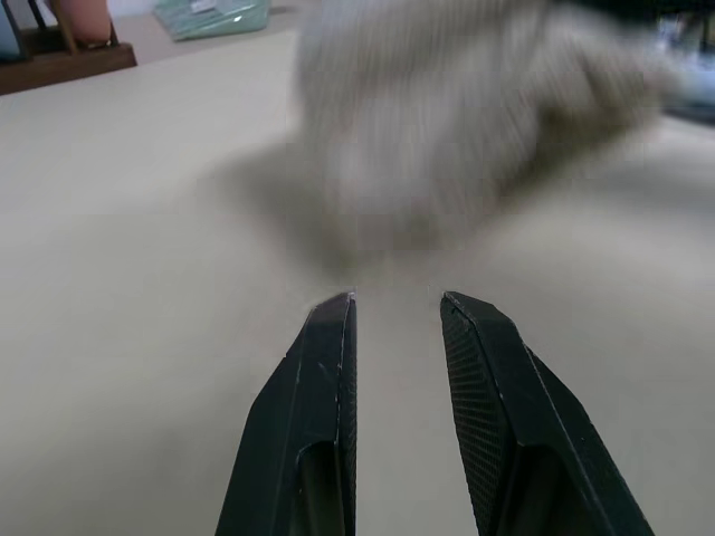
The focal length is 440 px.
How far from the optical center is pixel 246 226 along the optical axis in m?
0.22

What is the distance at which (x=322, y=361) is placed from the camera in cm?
6.9

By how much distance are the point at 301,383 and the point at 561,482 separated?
3.8 centimetres

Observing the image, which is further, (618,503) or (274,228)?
(274,228)

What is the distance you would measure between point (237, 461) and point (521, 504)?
4.1 centimetres

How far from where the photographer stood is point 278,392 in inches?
2.59

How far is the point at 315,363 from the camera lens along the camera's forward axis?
6.9 centimetres

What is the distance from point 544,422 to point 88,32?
19.66 inches

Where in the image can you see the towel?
[446, 124]

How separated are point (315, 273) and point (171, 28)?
1.605ft

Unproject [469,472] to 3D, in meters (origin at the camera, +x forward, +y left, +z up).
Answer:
(0.079, -0.020, -0.036)

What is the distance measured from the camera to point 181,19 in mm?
535

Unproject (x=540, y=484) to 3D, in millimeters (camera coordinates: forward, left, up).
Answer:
(60, -25, -29)

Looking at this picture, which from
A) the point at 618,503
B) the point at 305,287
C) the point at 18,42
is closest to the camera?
the point at 618,503

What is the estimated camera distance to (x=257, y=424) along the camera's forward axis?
0.06 m

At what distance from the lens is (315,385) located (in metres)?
0.07

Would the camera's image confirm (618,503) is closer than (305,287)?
Yes

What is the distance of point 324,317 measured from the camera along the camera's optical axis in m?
0.08
